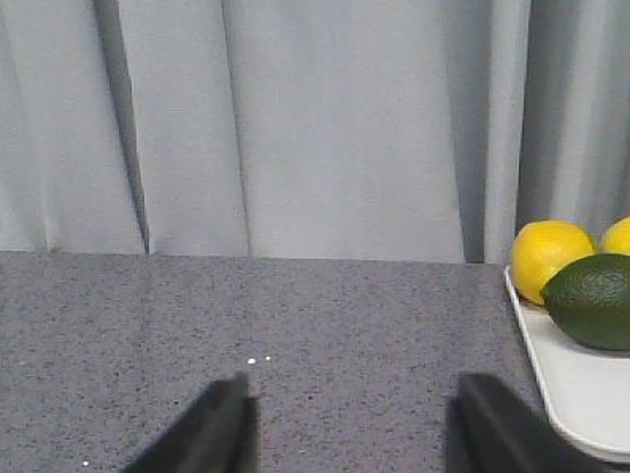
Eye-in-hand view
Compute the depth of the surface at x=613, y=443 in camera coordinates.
About 0.423 meters.
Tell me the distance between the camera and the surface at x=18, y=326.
About 0.555 meters.
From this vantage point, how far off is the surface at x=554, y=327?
About 0.553 meters.
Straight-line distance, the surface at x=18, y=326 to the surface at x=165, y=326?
About 0.101 meters.
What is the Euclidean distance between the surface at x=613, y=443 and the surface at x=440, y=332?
About 0.155 meters.
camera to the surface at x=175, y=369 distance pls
About 0.503 meters.
